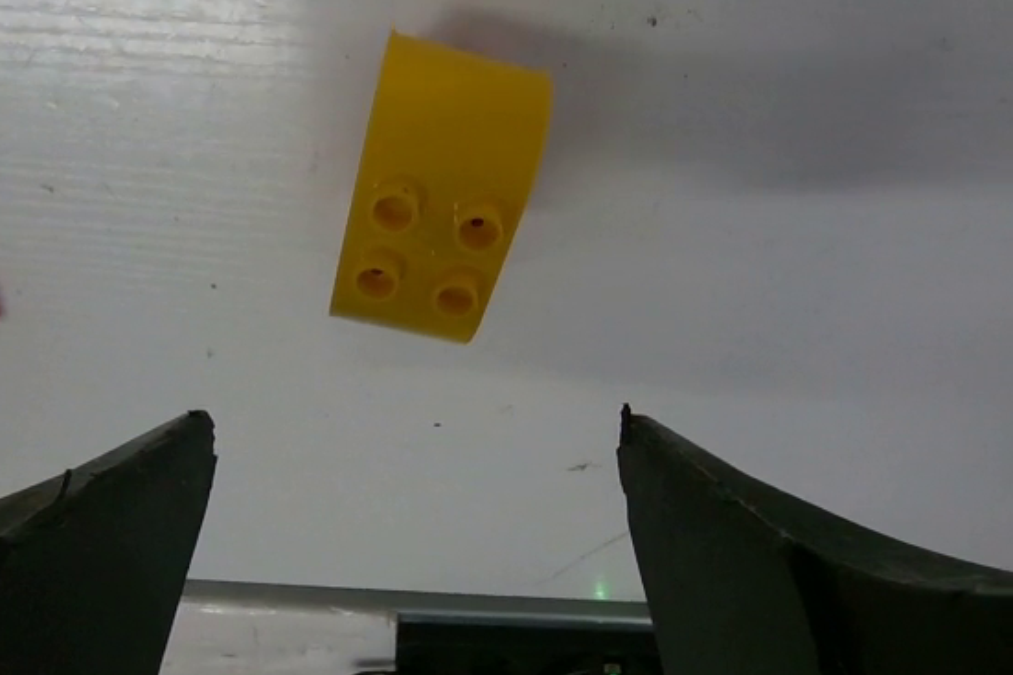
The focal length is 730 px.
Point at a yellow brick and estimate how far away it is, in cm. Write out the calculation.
Location: (442, 184)
Edge pixels: (409, 331), (474, 56)
Span in the image = √((474 - 409)² + (331 - 56)²) = 283 px
True span ≈ 5.6 cm
Distance from the camera = focal length × true span / span in the image = 730 × 5.6 / 283 = 14.4 cm
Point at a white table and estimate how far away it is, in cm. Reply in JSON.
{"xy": [793, 273], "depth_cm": 21.0}
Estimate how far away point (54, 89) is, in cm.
18.0
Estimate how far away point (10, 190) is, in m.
0.20
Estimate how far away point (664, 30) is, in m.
0.17
